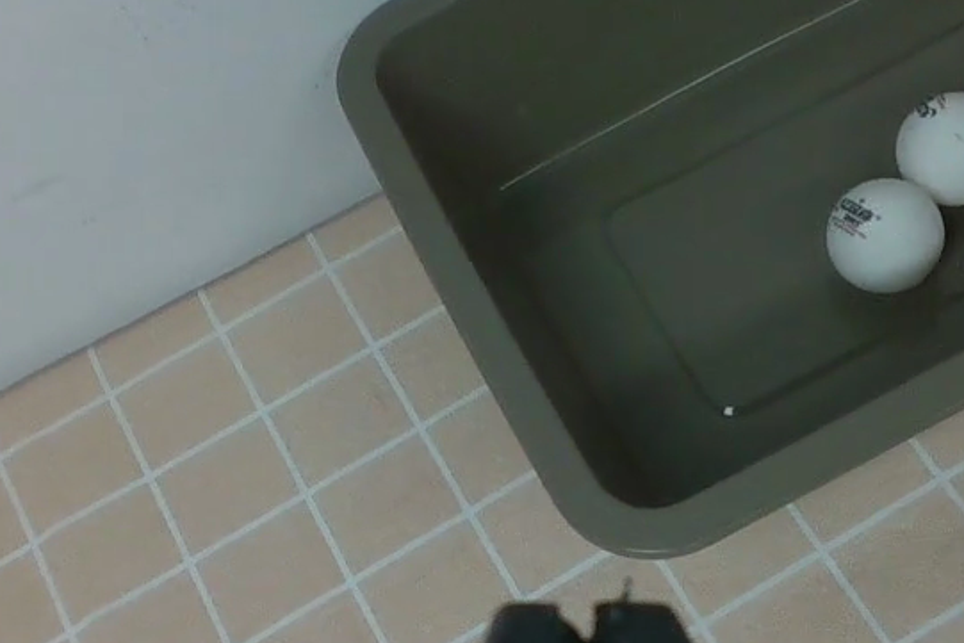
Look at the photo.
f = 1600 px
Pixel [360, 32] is 4 inches above the work surface.
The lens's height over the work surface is 21 inches.
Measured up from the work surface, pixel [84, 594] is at 0 inches.
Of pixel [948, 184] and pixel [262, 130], pixel [262, 130] is higher.
